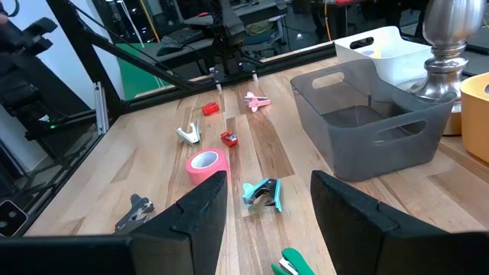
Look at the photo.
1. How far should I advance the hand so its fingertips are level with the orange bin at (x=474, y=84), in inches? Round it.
About 7 in along the axis.
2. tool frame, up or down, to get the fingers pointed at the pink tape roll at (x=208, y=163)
It's down in the gripper's frame.
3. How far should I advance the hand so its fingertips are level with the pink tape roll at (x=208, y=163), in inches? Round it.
About 10 in along the axis.
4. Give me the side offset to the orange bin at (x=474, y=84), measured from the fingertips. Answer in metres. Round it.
That's 0.24 m right.
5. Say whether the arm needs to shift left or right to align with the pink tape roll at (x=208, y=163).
Left, as far as I can tell.
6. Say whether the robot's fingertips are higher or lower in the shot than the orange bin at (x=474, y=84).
The robot's fingertips are lower in the shot.
